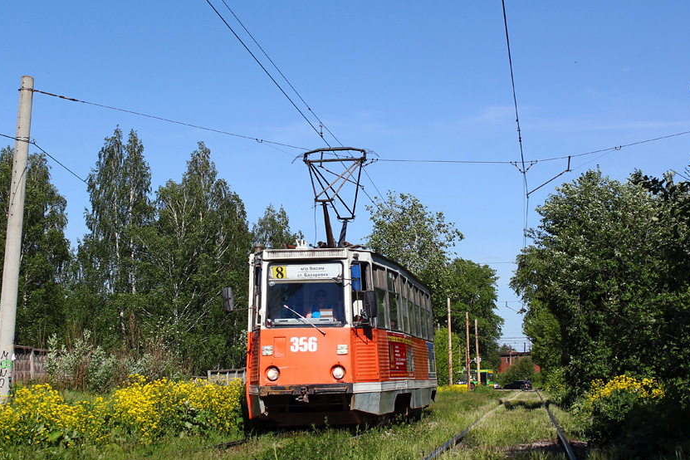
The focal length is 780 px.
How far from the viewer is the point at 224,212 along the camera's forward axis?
161 feet

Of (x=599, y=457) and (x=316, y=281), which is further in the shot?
(x=316, y=281)

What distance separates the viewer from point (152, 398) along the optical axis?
12.0 m

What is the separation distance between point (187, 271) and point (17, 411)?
33323 millimetres

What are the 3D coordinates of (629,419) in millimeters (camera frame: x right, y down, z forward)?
(3673, 2449, 10322)

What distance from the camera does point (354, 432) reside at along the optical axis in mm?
13144

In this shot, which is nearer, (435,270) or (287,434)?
(287,434)

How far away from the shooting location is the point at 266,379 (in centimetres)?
1205

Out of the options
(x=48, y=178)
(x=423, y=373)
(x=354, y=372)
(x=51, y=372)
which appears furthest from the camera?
(x=48, y=178)

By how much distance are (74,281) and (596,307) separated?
133 feet

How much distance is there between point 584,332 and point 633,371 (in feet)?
13.0

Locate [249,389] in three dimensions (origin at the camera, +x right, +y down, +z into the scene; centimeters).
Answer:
(-153, 254, 1248)

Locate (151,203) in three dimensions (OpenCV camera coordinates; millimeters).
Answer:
(-12106, -1627, 48084)

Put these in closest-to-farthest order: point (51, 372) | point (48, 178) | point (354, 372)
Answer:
point (354, 372) → point (51, 372) → point (48, 178)

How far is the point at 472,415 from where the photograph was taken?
67.0ft

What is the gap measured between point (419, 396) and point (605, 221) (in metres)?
6.94

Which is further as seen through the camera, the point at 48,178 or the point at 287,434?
the point at 48,178

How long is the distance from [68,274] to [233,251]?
41.9 ft

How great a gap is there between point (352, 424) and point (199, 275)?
29.9m

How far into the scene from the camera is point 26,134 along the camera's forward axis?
42.0ft

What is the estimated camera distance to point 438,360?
212 feet

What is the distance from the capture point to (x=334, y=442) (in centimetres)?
1061

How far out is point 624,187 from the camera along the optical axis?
23.7m
